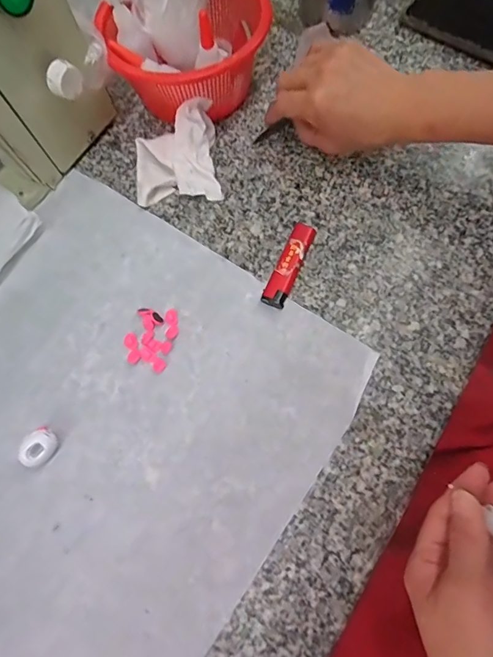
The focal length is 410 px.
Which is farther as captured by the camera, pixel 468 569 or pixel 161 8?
pixel 161 8

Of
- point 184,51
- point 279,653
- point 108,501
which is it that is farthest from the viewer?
point 184,51

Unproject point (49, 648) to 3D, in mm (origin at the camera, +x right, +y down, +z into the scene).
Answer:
(-121, 197, 255)

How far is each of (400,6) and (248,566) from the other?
55.8 centimetres

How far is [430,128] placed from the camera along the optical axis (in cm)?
30.1

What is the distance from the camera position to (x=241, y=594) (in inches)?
10.28

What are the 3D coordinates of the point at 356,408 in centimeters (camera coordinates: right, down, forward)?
(8.0, 5.8, 29.5)

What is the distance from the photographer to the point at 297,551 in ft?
0.88

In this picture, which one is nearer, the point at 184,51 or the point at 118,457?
the point at 118,457

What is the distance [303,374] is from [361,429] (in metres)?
0.06

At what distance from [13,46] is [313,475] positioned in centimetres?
36.7

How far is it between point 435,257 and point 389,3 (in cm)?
31.9

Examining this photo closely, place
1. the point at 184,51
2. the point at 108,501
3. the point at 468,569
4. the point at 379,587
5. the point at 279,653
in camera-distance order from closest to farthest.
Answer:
1. the point at 468,569
2. the point at 279,653
3. the point at 108,501
4. the point at 379,587
5. the point at 184,51

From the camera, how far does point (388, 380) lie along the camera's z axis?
300 mm

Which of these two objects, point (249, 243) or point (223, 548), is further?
point (249, 243)

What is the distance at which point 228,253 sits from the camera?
0.34 meters

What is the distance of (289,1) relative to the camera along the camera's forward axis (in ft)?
1.47

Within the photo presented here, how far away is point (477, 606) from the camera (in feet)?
0.70

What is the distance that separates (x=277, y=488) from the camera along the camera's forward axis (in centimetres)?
28.0

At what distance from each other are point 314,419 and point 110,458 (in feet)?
0.49

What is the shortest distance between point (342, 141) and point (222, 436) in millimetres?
255

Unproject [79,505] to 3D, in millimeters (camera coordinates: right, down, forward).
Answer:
(-114, 121, 282)

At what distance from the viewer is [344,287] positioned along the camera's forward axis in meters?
0.33
